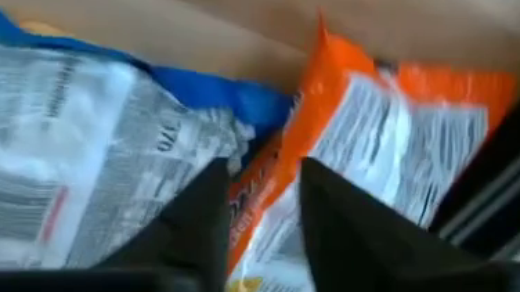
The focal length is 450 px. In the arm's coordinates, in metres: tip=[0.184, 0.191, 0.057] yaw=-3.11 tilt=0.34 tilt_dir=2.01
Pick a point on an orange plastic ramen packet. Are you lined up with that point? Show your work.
Orange plastic ramen packet: at (394, 122)
Where the gripper would land: (232, 38)
Gap right in the image ≈ 0.060 m
Gap up in the image ≈ -0.030 m
Image right, in the arm's axes = (cos(yaw), sin(yaw)) = (cos(-3.11), sin(-3.11)) = (-1.000, -0.032)
Image up, in the arm's axes = (-sin(yaw), cos(yaw)) = (0.032, -1.000)
Move = gap right · image right + gap up · image up = 0.060 · (-1.000, -0.032) + (-0.030) · (0.032, -1.000) = (-0.061, 0.028) m
New position = tip + move = (0.184, 0.191) + (-0.061, 0.028) = (0.123, 0.219) m
Distance to move = √((-0.061)² + 0.028²) = 0.067 m
Lined up (within 0.02 m)? 0.067 ≥ 0.02, so no
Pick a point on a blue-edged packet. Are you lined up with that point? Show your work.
Blue-edged packet: at (78, 133)
Where the gripper would land: (232, 38)
Gap right in the image ≈ -0.053 m
Gap up in the image ≈ -0.014 m
Image right, in the arm's axes = (cos(yaw), sin(yaw)) = (cos(-3.11), sin(-3.11)) = (-1.000, -0.032)
Image up, in the arm's axes = (-sin(yaw), cos(yaw)) = (0.032, -1.000)
Move = gap right · image right + gap up · image up = -0.053 · (-1.000, -0.032) + (-0.014) · (0.032, -1.000) = (0.053, 0.016) m
New position = tip + move = (0.184, 0.191) + (0.053, 0.016) = (0.237, 0.207) m
Distance to move = √(0.053² + 0.016²) = 0.055 m
Lined up (within 0.02 m)? 0.055 ≥ 0.02, so no
